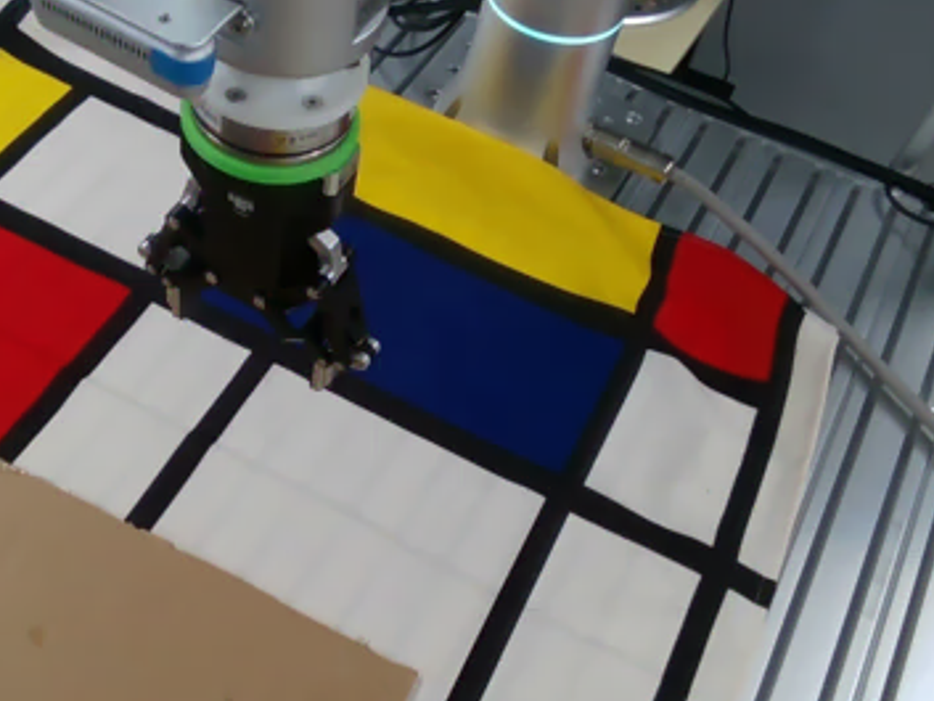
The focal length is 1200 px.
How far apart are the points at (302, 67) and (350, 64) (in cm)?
2.5
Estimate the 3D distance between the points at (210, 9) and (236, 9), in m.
0.015
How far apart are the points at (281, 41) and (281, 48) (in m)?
0.005
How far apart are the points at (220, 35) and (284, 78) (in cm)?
3.2
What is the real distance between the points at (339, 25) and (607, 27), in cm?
58.0
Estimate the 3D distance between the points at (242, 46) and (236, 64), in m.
0.010
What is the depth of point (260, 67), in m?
0.517
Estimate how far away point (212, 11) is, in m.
0.505
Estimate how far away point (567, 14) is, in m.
0.997
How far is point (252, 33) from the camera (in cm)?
50.3
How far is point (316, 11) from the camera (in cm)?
49.5
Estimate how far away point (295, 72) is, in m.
0.519
